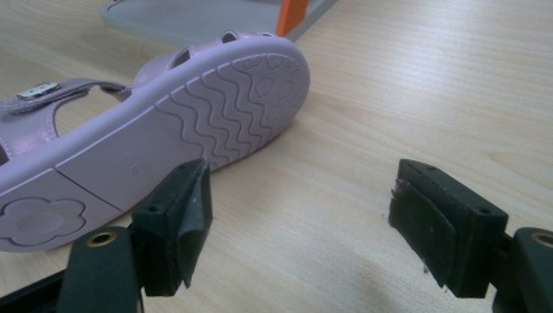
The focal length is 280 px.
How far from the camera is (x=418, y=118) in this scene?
0.173 m

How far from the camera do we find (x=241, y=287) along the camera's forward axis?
0.413 ft

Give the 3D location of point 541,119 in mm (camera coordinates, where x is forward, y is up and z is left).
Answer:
(160, 21, -151)

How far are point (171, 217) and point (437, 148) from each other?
0.148 metres

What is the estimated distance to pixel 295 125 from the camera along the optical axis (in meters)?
0.183

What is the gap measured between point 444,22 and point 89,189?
0.278 m

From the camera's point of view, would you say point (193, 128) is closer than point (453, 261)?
No

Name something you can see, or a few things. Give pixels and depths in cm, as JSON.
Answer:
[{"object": "sole", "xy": [162, 150], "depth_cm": 13.5}]

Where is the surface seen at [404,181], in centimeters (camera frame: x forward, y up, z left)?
(9.0, -0.8, -4.1)

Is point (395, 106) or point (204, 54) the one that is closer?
point (204, 54)

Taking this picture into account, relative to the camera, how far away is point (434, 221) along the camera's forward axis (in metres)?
0.075

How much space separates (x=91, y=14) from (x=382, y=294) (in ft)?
1.370

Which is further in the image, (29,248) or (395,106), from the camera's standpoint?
(395,106)

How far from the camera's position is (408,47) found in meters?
0.218

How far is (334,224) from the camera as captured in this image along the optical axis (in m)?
0.138

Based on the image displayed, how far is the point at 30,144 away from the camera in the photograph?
0.118 metres

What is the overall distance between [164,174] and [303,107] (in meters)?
0.099

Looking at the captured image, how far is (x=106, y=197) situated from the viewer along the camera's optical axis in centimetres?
13.6
